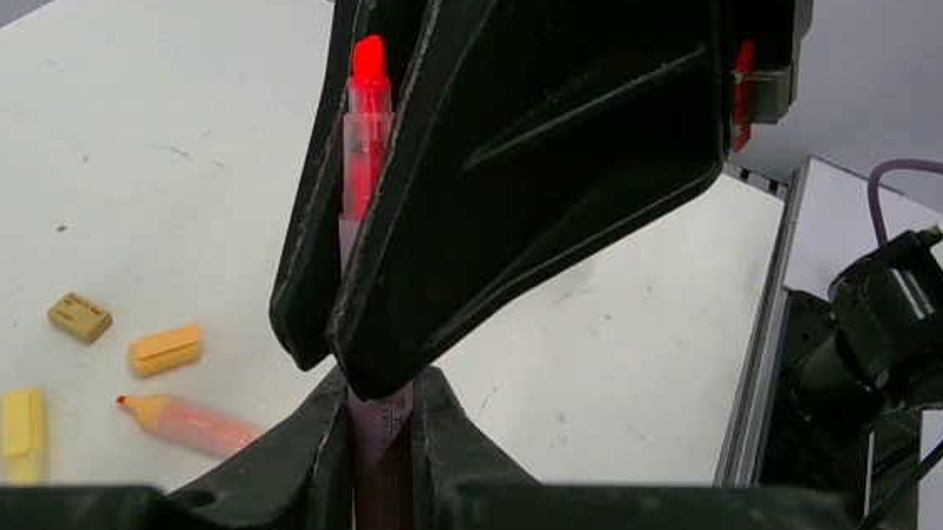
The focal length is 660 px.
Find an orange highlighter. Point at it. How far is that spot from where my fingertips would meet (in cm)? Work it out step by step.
Where the fingertips would meet: pixel (389, 380), depth ≈ 14.9 cm
Orange highlighter: pixel (175, 418), depth ≈ 39.0 cm
Ahead = object depth - fingertip depth = 39.0 - 14.9 = 24.1 cm
Right of the fingertips ≈ -13.6 cm
Down from the fingertips ≈ 5.0 cm
Total distance = √(ahead² + right² + down²) = √(24.1² + (-13.6)² + 5.0²) = 28.1 cm
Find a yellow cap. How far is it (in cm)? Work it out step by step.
Position in the image: (160, 351)
Opposite edges: (130, 361), (200, 338)
Apparent size = √((200 - 130)² + (361 - 338)²) = 74 px
Physical size ≈ 4.4 cm
Distance = focal length · physical size / apparent size = 660 · 4.4 / 74 = 39.2 cm
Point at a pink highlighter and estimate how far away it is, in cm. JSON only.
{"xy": [380, 421], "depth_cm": 11.4}
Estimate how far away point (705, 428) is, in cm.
45.3
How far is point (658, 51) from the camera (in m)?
0.11
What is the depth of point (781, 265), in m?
0.56
